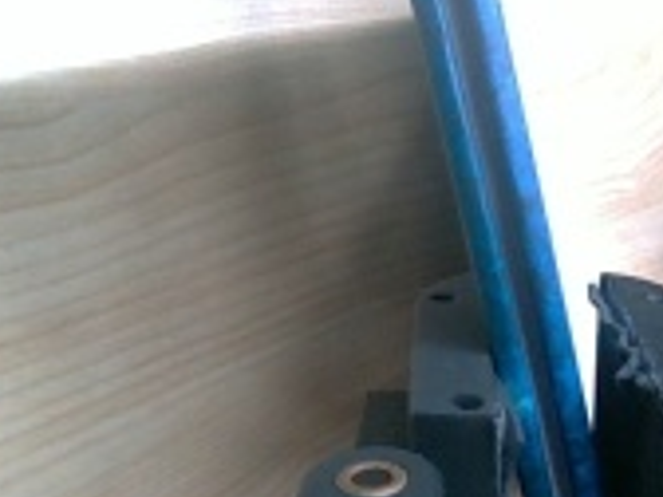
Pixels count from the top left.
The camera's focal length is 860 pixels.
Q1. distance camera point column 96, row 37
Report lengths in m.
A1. approximately 0.241 meters

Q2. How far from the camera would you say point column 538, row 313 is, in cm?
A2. approximately 9.0 centimeters

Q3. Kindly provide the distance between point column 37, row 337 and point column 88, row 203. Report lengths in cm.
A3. approximately 3.7 centimeters

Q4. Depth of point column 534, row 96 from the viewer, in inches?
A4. approximately 14.9 inches

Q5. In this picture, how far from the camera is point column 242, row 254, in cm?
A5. approximately 25.8 centimeters

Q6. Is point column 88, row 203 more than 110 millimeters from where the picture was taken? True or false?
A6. true

